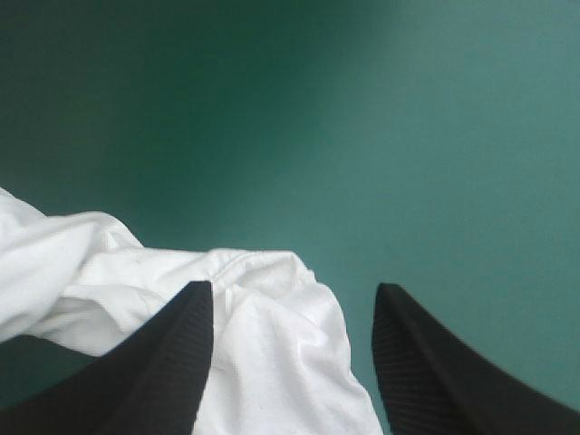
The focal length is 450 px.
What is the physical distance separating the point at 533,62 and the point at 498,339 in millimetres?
245

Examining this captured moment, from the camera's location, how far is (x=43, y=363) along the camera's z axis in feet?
0.964

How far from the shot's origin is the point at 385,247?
1.089ft

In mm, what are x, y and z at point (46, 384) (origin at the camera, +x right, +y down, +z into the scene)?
(-155, 120, 288)

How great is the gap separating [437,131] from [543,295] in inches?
5.74

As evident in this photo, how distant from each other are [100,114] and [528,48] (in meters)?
0.377

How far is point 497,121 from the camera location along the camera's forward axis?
1.233 feet

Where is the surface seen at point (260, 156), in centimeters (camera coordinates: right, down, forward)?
(-2.3, -3.2, 35.8)

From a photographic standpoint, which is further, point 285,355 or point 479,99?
point 479,99

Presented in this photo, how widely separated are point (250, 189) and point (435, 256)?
147 mm

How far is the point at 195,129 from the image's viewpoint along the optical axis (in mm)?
365

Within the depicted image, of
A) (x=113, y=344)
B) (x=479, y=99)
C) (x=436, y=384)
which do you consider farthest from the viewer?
(x=479, y=99)

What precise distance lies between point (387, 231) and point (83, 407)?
291 millimetres

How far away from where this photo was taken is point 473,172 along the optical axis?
0.358m

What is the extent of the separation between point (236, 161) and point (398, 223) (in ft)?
0.440

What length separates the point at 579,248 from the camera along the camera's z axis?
336 millimetres

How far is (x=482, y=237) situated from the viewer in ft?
1.106

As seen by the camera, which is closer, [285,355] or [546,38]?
[285,355]

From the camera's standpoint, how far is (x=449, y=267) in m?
0.328

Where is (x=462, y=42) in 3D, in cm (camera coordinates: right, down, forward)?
(15.6, -13.9, 40.7)

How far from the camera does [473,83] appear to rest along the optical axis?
1.278ft

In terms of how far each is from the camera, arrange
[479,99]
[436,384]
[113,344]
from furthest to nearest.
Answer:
[479,99], [113,344], [436,384]
